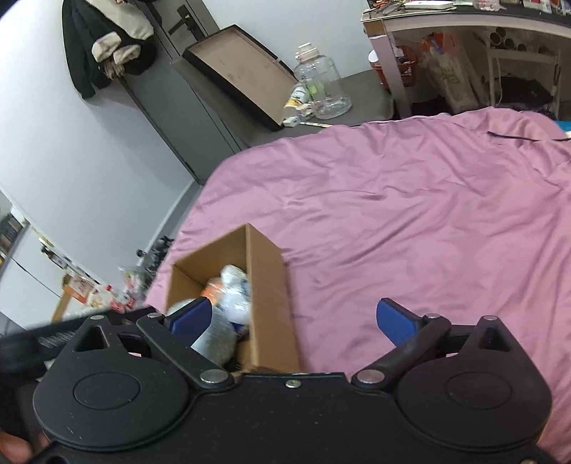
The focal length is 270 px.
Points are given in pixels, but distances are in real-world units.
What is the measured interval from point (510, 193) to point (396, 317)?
0.34m

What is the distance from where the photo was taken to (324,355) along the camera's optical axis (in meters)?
0.28

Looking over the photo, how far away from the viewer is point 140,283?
119.5 cm

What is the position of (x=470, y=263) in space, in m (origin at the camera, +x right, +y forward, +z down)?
(0.211, 0.265, 0.034)

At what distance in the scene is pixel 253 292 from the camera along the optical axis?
0.27 metres

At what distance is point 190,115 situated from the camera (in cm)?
129.1

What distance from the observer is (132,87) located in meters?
1.19

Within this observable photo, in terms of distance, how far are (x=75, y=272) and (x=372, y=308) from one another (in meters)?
1.88

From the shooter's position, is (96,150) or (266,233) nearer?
(266,233)

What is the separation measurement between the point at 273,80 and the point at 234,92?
223 millimetres

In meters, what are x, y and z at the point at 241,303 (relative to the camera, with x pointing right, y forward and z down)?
(-0.065, 0.322, 0.085)

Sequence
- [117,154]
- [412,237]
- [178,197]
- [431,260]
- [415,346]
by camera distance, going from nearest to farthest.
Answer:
[415,346], [431,260], [412,237], [117,154], [178,197]

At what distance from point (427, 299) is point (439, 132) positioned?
1.049 feet

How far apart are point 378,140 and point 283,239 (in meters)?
0.27

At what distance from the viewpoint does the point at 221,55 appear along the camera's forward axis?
74.0cm

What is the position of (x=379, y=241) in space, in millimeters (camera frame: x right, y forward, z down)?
(117, 347, 8)

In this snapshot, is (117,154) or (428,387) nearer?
(428,387)

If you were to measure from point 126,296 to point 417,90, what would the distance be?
165.3cm

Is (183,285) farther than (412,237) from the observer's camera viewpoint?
Yes

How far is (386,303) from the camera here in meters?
0.12

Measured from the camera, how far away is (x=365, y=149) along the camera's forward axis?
477mm

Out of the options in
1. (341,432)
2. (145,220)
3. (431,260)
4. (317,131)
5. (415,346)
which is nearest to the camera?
(341,432)

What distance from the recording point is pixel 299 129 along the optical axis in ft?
2.42
